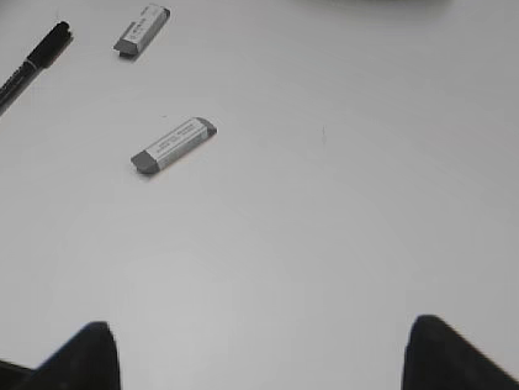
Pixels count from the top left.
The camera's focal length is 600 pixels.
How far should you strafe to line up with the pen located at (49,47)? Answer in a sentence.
The TCP must translate sideways to align with the pen located at (49,47), by 15.7 centimeters to the left.
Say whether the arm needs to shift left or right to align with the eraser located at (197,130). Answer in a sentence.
Relative to my fingers, the eraser located at (197,130) is on my left.
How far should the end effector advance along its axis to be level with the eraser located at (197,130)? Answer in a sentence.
The approach depth from the fingertips to the eraser located at (197,130) is about 31.7 centimeters.
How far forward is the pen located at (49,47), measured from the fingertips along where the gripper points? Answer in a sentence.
Ignoring sideways offset, the pen located at (49,47) is ahead of the fingertips along the gripper's axis by 39.2 centimeters.
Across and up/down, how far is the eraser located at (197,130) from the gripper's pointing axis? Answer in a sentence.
To center the eraser located at (197,130) on the tool axis, the gripper moves 4.0 centimeters to the left and 3.1 centimeters down.
